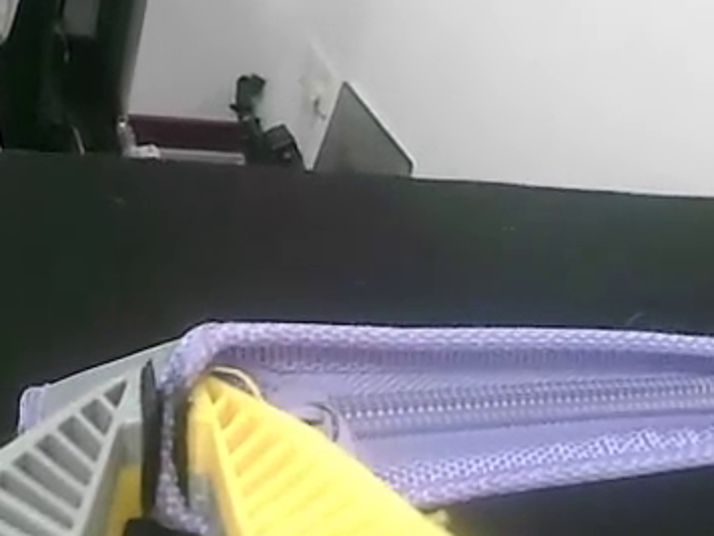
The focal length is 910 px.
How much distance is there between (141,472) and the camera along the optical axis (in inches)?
5.09

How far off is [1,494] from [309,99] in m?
1.87

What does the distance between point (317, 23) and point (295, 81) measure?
166 millimetres

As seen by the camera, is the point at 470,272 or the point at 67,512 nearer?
the point at 67,512

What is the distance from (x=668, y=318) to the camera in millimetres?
554

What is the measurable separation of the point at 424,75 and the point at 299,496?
1436mm

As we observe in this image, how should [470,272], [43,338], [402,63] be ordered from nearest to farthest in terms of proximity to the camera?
1. [43,338]
2. [470,272]
3. [402,63]

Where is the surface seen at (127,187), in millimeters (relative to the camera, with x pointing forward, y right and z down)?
(496, -128, -44)

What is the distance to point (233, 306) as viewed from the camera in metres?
0.44

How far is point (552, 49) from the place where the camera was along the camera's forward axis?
3.974 ft

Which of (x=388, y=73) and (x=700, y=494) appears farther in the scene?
(x=388, y=73)

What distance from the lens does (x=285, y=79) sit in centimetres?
203.9

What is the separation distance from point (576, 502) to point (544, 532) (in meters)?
0.03

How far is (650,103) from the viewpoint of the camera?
3.466 ft

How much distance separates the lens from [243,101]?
84.86 inches

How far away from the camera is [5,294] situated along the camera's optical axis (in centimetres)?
39.9

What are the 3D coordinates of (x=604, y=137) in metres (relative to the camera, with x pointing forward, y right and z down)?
(1.118, 0.292, -0.156)

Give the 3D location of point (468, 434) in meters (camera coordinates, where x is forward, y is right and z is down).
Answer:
(0.206, 0.024, 0.036)

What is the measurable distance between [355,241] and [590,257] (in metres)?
0.16

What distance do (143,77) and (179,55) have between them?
11.0cm

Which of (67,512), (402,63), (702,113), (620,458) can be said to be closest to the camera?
(67,512)

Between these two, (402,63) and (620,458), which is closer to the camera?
(620,458)

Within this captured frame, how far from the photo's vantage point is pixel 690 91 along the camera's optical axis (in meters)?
1.01
